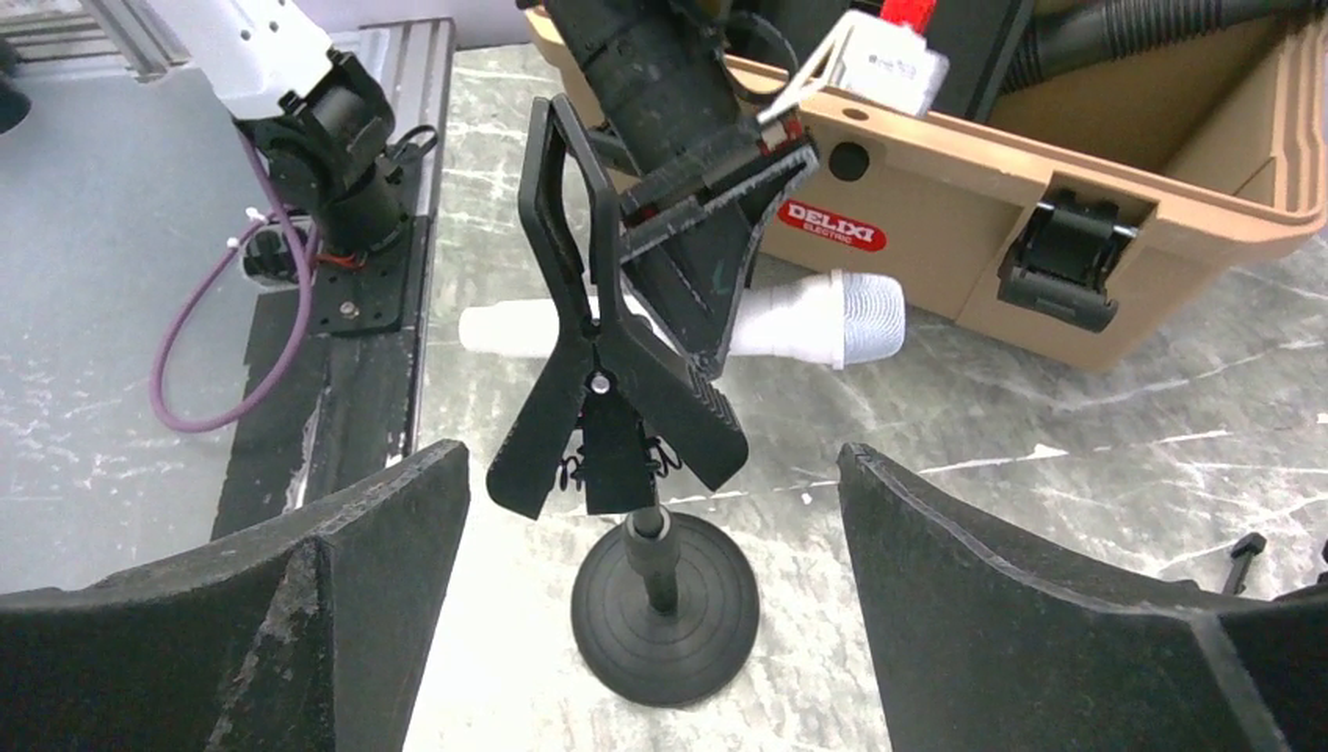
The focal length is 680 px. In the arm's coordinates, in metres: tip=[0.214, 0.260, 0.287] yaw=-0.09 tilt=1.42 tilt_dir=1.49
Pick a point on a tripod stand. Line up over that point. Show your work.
Tripod stand: at (666, 603)
Where the gripper would land: (650, 458)
Gap right in the picture: about -0.006 m (as if seen from straight overhead; perspective puts the point's pixel right of the landing spot)
Gap up in the picture: about 0.027 m (as if seen from straight overhead; perspective puts the point's pixel below the landing spot)
Picture right, in the arm's axes = (cos(yaw), sin(yaw)) = (cos(-0.09), sin(-0.09)) = (0.996, -0.090)
Picture up, in the arm's axes = (-sin(yaw), cos(yaw)) = (0.090, 0.996)
Move = gap right * picture right + gap up * picture up = -0.006 * (0.996, -0.090) + 0.027 * (0.090, 0.996) = (-0.004, 0.027) m
Goal = tip + move = (0.214, 0.260) + (-0.004, 0.027) = (0.210, 0.287) m
Length of the move = sqrt((-0.004)^2 + 0.027^2) = 0.027 m
Lined up already (within 0.02 m)? 0.027 >= 0.02, so no
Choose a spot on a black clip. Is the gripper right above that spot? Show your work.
Black clip: at (1067, 251)
Where the gripper would land: (650, 458)
Gap right in the picture: about 0.207 m
Gap up in the picture: about 0.182 m
Picture right, in the arm's axes = (cos(yaw), sin(yaw)) = (cos(-0.09), sin(-0.09)) = (0.996, -0.090)
Picture up, in the arm's axes = (-sin(yaw), cos(yaw)) = (0.090, 0.996)
Move = gap right * picture right + gap up * picture up = 0.207 * (0.996, -0.090) + 0.182 * (0.090, 0.996) = (0.223, 0.163) m
Goal = tip + move = (0.214, 0.260) + (0.223, 0.163) = (0.437, 0.423) m
Length of the move = sqrt(0.223^2 + 0.163^2) = 0.276 m
Lined up (within 0.02 m)? 0.276 >= 0.02, so no
